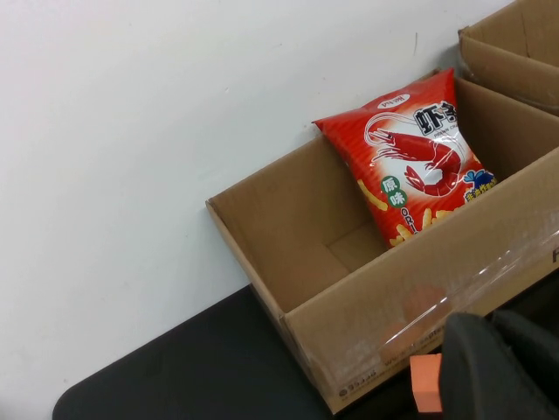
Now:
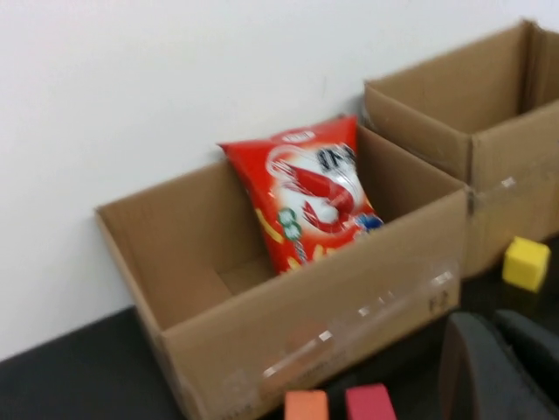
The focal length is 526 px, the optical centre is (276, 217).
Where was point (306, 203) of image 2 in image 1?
[408, 168]
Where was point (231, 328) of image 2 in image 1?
[350, 301]
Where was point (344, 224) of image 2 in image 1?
[452, 184]
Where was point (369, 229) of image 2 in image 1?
[479, 186]
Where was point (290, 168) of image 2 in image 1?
[388, 135]
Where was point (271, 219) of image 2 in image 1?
[374, 189]
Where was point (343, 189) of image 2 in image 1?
[448, 149]
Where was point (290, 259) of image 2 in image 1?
[398, 226]
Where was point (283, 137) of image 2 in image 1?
[378, 105]
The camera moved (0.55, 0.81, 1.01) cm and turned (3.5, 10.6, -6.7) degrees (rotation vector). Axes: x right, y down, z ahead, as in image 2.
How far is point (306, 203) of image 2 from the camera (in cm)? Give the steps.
Same point in image 1: (408, 168)
Lens distortion: small
With the camera's turn undone = (408, 168) rotated by (-3.5, -10.6, 6.7) degrees = (311, 211)
Shift in y = 211 - 203 = 8 px, too small to triangulate
Depth ≈ 54.9 cm
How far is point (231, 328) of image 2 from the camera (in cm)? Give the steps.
Same point in image 1: (350, 301)
Lens distortion: small
With the camera's turn undone = (350, 301) rotated by (-3.5, -10.6, 6.7) degrees = (240, 336)
Shift in x = 240 - 231 = 9 px, too small to triangulate
Depth ≈ 40.3 cm
